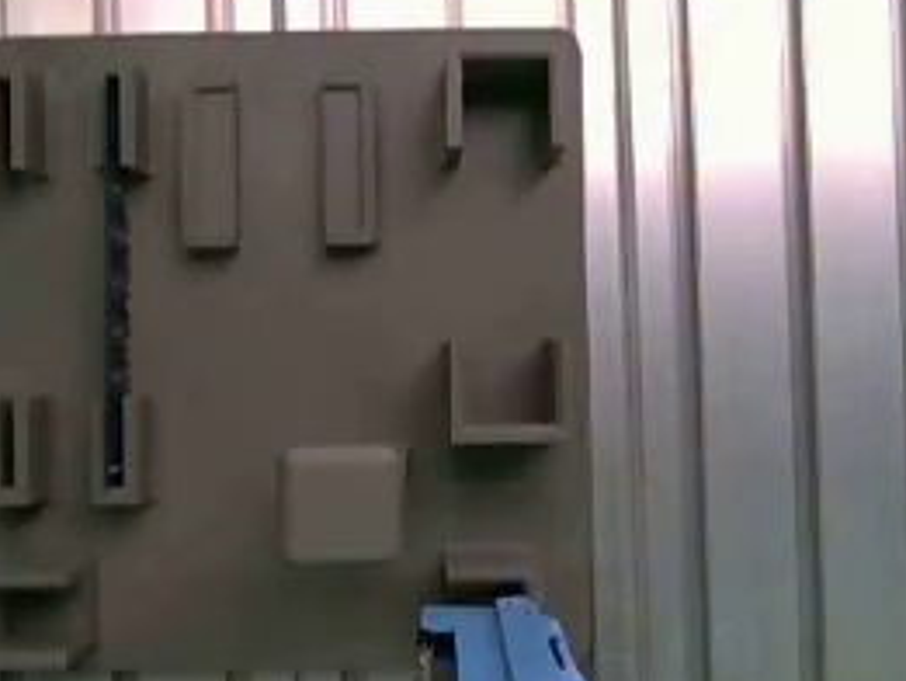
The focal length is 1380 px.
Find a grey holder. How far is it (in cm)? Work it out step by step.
Pixel: (286, 310)
Edges: (279, 34), (289, 667)
Size in pixels = sqrt((289 - 279)^2 + (667 - 34)^2) = 633 px
True size ≈ 21.4 cm
Depth = focal length * true size / size in pixels = 1380 * 21.4 / 633 = 46.7 cm
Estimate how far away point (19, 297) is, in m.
0.47
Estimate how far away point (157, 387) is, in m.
0.46
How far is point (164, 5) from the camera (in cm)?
47.4
